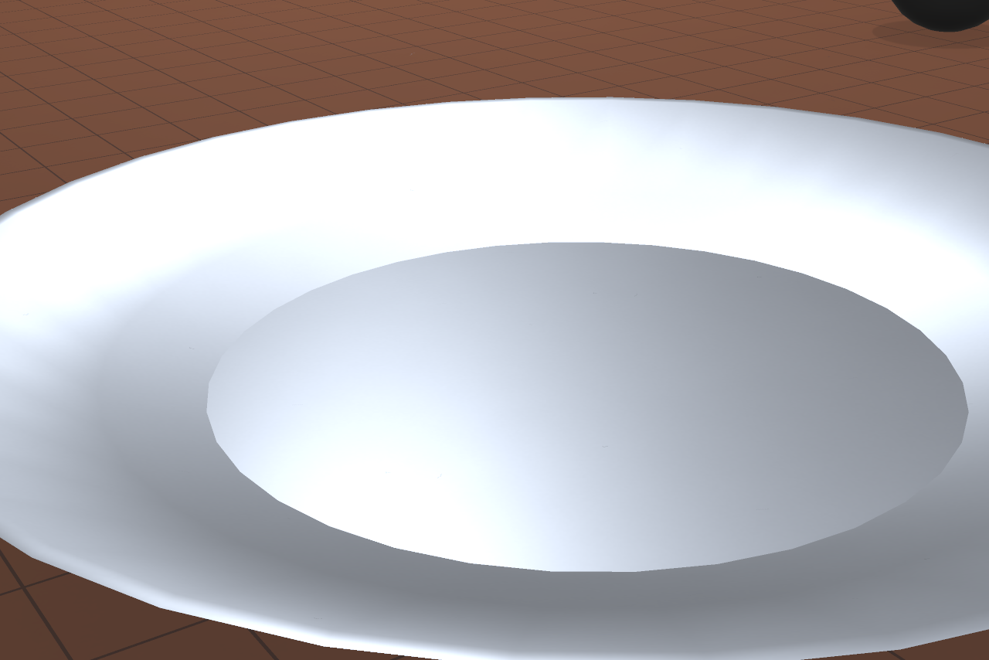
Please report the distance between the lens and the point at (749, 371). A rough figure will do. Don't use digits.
Twenty-seven centimetres.
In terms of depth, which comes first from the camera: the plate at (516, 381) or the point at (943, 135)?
The plate at (516, 381).
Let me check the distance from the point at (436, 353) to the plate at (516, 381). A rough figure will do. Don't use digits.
Two centimetres.
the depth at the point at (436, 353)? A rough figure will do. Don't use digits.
Twenty-eight centimetres.
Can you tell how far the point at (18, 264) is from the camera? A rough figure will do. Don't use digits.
Twenty-eight centimetres.
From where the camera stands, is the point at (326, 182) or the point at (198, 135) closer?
The point at (326, 182).
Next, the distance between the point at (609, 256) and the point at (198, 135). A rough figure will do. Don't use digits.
Sixteen centimetres.
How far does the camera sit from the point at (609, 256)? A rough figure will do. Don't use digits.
Thirty-two centimetres.
